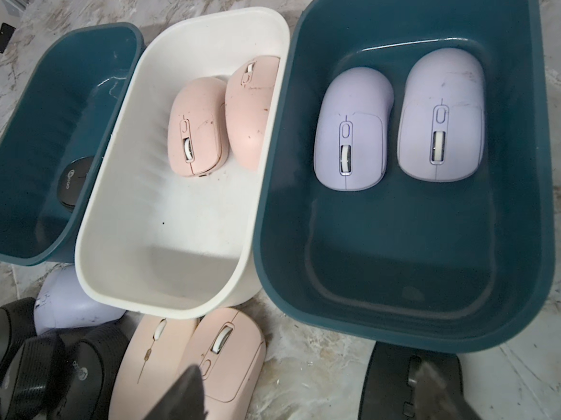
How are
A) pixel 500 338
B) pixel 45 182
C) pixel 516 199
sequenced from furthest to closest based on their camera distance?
pixel 45 182 → pixel 516 199 → pixel 500 338

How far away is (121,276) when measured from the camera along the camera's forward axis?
0.29m

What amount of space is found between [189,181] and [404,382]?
25.3cm

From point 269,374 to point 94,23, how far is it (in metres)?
0.53

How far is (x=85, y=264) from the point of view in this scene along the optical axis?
0.893 ft

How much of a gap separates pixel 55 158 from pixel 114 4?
249 millimetres

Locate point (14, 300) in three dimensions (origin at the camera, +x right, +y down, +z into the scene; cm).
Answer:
(-29.6, 9.4, 39.5)

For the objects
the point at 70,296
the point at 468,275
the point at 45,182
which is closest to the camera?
the point at 468,275

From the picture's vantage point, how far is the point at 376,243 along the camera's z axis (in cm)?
23.8

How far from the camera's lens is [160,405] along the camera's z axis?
8.2cm

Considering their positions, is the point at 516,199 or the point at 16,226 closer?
the point at 516,199

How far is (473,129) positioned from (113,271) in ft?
0.98

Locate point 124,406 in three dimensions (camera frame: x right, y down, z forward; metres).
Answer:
(-0.119, 0.142, 0.267)

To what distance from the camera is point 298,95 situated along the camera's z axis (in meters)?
0.25

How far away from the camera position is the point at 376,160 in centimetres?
23.4

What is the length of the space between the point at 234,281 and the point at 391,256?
112mm

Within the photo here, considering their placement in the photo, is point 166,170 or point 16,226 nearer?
point 166,170

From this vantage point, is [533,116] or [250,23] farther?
[250,23]

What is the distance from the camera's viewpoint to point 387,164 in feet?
0.82

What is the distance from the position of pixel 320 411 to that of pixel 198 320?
0.12m

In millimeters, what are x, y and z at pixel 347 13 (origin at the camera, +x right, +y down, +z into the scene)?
(56, -153, 258)

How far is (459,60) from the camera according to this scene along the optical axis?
0.712 ft

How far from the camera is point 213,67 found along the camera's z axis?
349 millimetres
